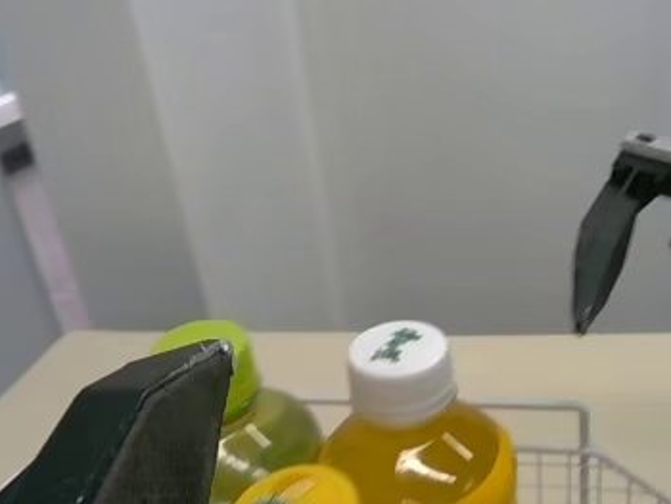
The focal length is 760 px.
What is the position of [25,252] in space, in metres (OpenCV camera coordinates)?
(-0.394, 0.002, 1.024)

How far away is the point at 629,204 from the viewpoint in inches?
10.28

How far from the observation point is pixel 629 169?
10.22 inches

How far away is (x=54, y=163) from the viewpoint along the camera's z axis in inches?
37.39

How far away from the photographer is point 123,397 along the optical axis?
77mm

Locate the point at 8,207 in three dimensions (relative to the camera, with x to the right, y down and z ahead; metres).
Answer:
(-0.403, -0.053, 0.997)

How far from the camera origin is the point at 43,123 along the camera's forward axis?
36.64 inches

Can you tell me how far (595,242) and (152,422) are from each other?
0.730ft

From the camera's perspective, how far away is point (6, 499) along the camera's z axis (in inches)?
2.58

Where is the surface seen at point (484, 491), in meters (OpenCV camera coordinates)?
(0.043, 0.070, 0.214)

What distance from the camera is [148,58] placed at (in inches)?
33.16

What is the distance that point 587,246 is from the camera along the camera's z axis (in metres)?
0.269

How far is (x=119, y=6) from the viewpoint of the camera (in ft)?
2.699
